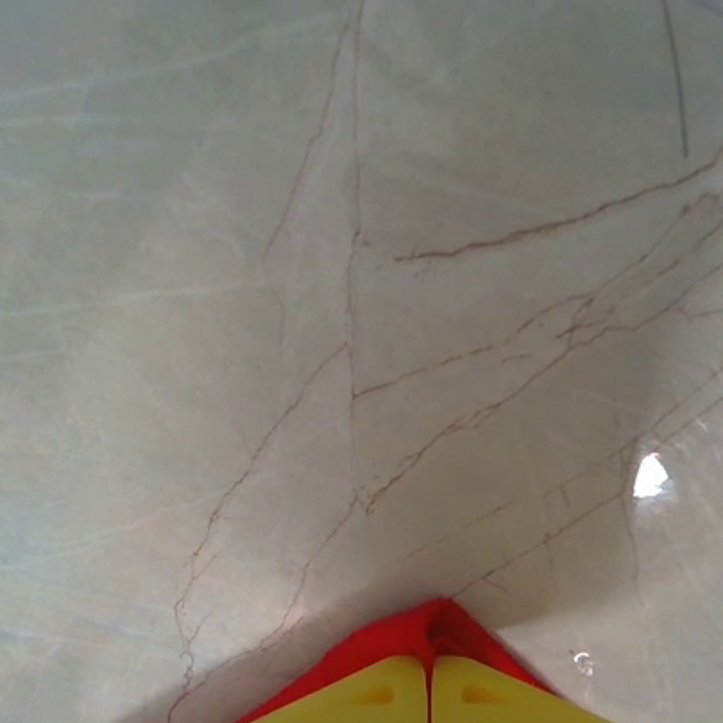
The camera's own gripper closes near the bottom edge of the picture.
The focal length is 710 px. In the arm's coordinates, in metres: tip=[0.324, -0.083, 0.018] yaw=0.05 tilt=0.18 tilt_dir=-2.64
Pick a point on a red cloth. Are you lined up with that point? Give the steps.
Red cloth: pixel (432, 630)
Going straight down, the gripper lands at: (437, 649)
Offset right in the picture ≈ -0.001 m
Offset up in the picture ≈ 0.007 m
Picture right, in the arm's axes = (cos(yaw), sin(yaw)) = (cos(0.05), sin(0.05)) = (0.999, 0.050)
Picture up, in the arm's axes = (-sin(yaw), cos(yaw)) = (-0.050, 0.999)
Move = offset right · picture right + offset up · picture up = -0.001 · (0.999, 0.050) + 0.007 · (-0.050, 0.999) = (-0.001, 0.007) m
Target = tip + move = (0.324, -0.083) + (-0.001, 0.007) = (0.323, -0.076) m
Length of the move = √((-0.001)² + 0.007²) = 0.007 m
Lined up (within 0.02 m)? 0.007 < 0.02, so yes
